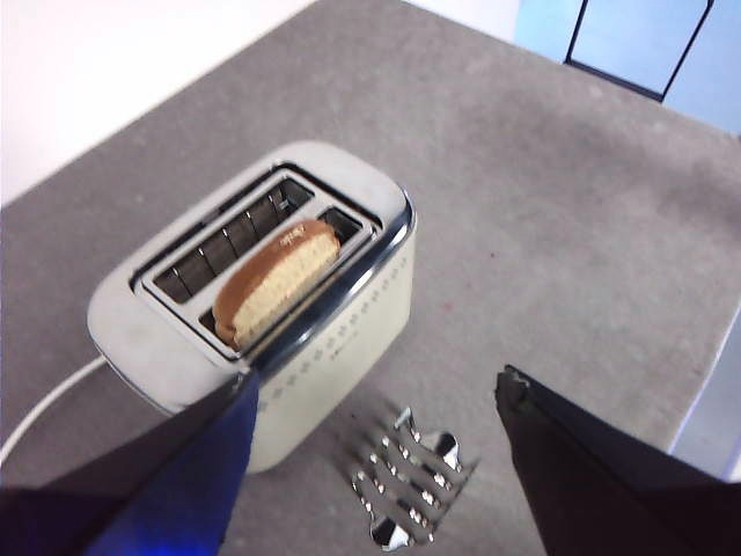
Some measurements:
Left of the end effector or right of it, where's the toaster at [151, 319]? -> left
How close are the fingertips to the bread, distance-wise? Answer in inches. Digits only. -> 9.2
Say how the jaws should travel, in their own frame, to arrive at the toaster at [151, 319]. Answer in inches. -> 6.4 to the left, 3.4 down, 8.9 forward
